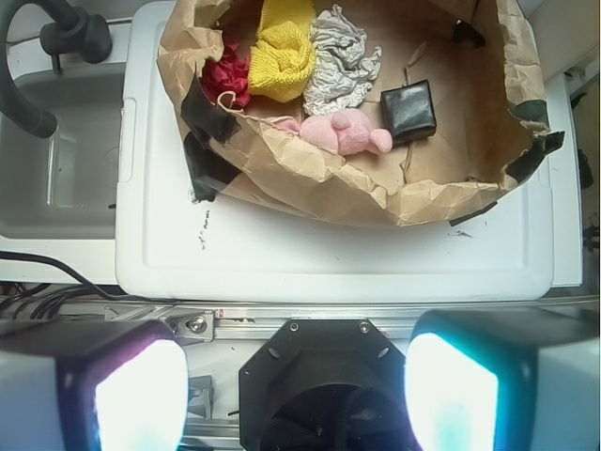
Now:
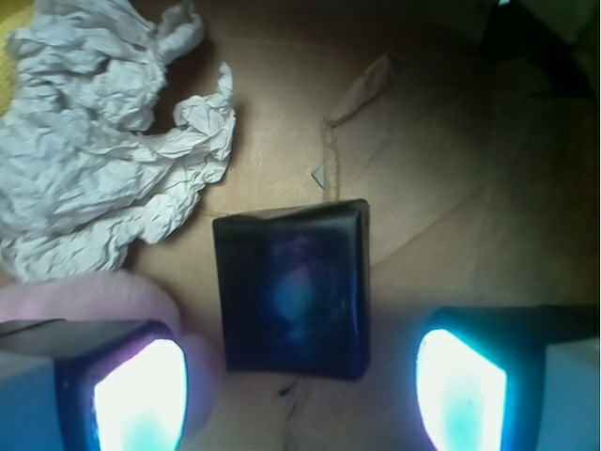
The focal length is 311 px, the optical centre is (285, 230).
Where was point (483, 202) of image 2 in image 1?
[462, 90]
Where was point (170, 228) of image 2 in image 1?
[359, 102]
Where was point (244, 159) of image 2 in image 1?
[379, 80]
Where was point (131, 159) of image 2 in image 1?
[350, 76]
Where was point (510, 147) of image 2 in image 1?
[469, 72]
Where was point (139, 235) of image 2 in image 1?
[349, 104]
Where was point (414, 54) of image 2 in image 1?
[431, 44]
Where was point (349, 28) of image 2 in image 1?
[409, 36]
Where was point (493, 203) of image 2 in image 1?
[466, 90]
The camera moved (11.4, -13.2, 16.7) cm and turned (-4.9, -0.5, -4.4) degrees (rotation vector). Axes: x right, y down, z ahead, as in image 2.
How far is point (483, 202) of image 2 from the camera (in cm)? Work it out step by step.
Same point in image 1: (462, 90)
Lens distortion: too large to triangulate
Depth: about 9.9 cm
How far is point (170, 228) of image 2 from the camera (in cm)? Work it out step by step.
Same point in image 1: (359, 102)
Lens distortion: small
Corrected for the turn = (359, 102) rotated by (4.9, 0.5, 4.4) degrees = (376, 76)
Parallax in x = 376 - 170 = 206 px
Pixels from centre = 376 - 285 = 91 px
Depth = (focal length * move right - pixels from centre * move ahead) / parallax = (311 * 11.4 - 91 * 16.7) / 206 = (3545.4 - 1519.7) / 206 = 2025.7 / 206 = 9.8 cm
